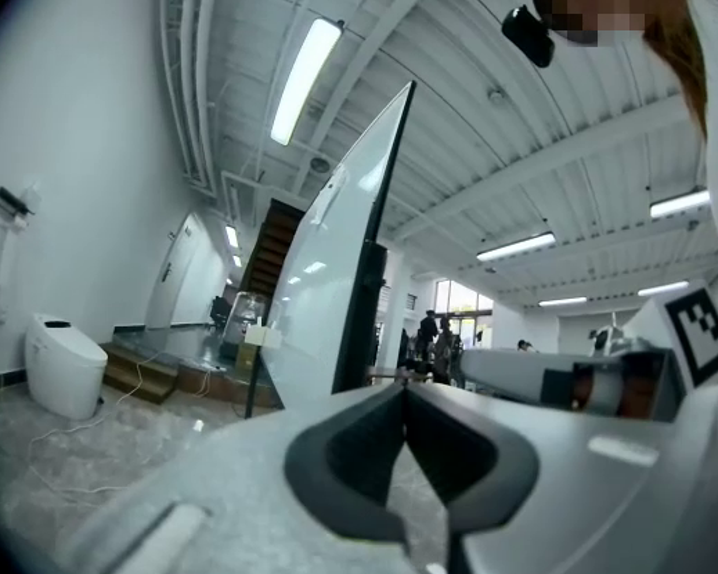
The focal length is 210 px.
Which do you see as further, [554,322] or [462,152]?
[554,322]

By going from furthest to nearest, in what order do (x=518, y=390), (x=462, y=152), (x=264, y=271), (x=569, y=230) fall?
(x=264, y=271), (x=569, y=230), (x=462, y=152), (x=518, y=390)

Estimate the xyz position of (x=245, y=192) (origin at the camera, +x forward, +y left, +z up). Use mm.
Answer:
(2733, 1656, 1323)

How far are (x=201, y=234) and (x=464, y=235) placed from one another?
4517mm

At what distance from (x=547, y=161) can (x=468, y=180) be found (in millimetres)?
805

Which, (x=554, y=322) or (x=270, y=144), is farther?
(x=554, y=322)

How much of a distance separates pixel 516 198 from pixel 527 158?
580 millimetres

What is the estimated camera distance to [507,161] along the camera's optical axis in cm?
142.9

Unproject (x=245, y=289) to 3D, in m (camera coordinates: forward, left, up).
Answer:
(3.433, 1.936, -0.051)

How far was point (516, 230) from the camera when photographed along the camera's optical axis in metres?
2.274

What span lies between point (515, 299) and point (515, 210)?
8.295ft

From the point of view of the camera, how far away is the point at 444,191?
2089mm

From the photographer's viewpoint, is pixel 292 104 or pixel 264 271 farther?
pixel 264 271

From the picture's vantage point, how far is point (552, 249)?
2.322 metres

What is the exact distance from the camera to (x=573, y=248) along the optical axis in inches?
80.17

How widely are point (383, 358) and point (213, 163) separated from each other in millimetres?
3360

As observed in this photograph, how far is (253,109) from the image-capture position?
5.089 feet

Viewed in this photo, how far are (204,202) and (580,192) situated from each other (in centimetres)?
520.4

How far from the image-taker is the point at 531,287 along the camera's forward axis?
3556 millimetres

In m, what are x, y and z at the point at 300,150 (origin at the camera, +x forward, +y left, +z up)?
(1.985, 0.656, 1.442)

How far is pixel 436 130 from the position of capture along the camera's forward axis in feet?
4.659

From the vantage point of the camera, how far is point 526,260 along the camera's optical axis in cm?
272.1

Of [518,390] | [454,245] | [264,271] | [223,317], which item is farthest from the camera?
[223,317]
